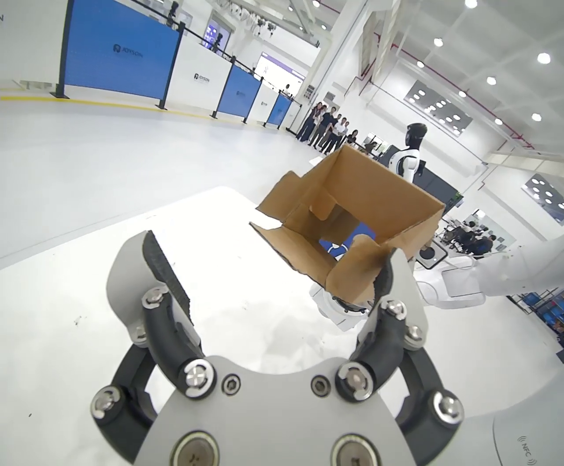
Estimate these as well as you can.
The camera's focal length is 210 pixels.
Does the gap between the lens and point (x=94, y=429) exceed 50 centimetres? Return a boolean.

False

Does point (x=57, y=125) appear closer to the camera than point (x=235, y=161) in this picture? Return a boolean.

True

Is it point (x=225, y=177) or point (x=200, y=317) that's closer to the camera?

Point (x=200, y=317)

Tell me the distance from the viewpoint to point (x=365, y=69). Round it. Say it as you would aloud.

Six hundred forty centimetres

